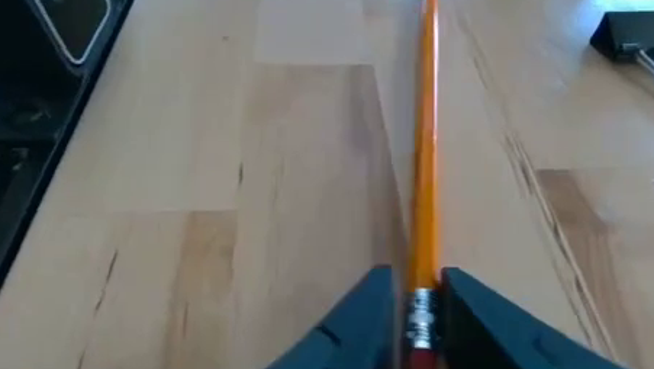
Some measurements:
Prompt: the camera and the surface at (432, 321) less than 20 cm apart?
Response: Yes

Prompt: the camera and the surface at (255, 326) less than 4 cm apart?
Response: No

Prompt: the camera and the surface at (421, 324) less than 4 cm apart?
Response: No

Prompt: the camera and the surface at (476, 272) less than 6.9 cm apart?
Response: No

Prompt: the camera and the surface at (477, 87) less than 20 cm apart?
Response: Yes

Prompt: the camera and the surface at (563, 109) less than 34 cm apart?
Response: Yes

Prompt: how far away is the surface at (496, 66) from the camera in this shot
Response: 15.6 cm

